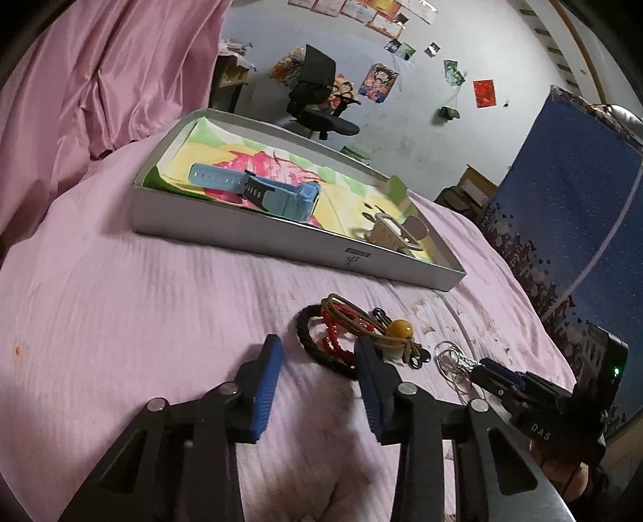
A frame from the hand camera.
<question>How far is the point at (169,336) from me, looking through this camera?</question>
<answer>9.1 centimeters</answer>
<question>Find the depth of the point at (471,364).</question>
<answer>20.0 centimeters</answer>
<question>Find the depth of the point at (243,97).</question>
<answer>151.4 centimeters</answer>
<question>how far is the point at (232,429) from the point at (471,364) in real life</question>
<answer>22.8 centimeters</answer>
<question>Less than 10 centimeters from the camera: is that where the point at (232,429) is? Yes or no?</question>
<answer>yes</answer>
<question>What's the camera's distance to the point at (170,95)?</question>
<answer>54.5 centimeters</answer>
